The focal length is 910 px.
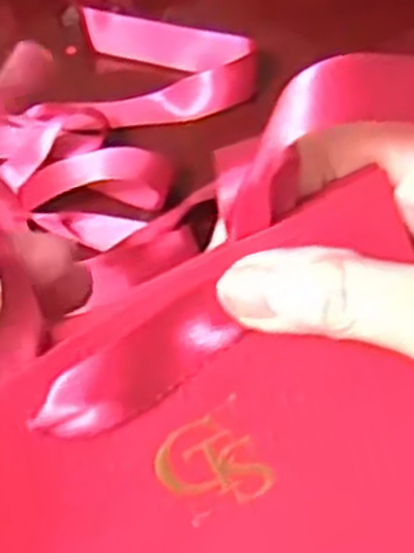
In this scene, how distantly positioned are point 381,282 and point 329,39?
19.22 inches

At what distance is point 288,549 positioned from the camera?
0.823 feet

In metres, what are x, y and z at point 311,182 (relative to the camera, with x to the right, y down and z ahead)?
(0.025, -0.023, 0.229)

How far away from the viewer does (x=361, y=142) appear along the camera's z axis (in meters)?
0.225

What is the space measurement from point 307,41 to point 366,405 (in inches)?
18.63

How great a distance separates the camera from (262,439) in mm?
241

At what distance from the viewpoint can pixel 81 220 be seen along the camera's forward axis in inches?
16.56

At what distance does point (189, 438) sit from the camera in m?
0.235

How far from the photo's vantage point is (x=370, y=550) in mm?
258

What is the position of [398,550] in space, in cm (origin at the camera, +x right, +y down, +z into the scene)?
(5.5, 7.9, 25.9)

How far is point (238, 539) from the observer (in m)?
0.246

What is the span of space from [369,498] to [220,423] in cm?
5.2

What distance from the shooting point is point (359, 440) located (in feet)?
0.814

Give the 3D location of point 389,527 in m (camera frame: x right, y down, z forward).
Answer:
(0.052, 0.071, 0.257)

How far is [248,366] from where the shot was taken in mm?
234
